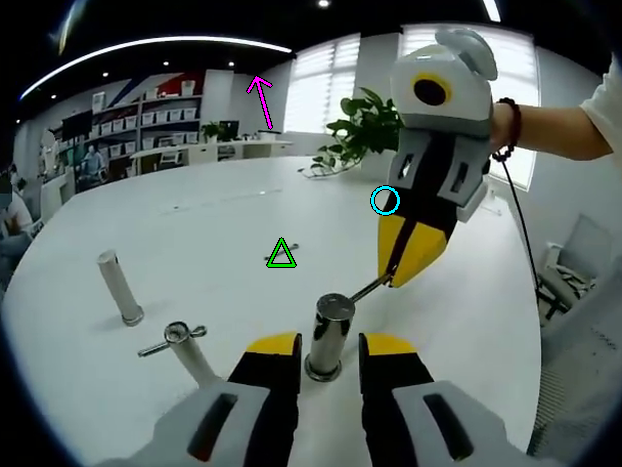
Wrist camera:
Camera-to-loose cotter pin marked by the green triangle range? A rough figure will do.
10 inches
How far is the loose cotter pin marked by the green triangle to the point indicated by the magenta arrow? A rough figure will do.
248 inches
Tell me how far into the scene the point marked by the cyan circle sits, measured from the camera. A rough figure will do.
21 inches
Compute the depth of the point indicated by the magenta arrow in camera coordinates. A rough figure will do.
182 inches
